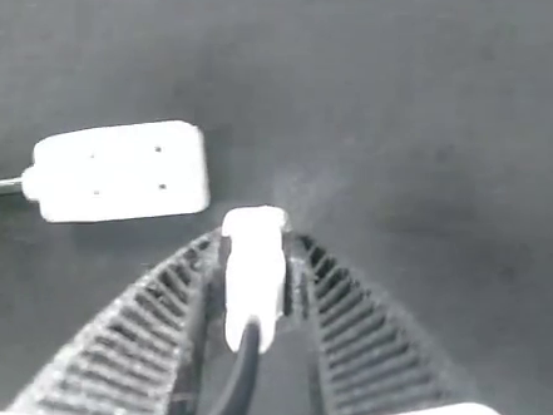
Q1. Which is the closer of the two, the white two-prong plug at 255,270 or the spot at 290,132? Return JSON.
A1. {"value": "white two-prong plug at 255,270"}

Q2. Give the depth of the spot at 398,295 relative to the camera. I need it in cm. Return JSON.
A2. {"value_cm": 19.2}

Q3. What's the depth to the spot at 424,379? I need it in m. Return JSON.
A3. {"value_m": 0.088}

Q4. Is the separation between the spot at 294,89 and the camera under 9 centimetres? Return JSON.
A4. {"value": false}

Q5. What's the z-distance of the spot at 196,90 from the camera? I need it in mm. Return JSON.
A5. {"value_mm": 201}

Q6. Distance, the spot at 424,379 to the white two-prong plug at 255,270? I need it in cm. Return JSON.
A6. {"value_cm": 4.2}

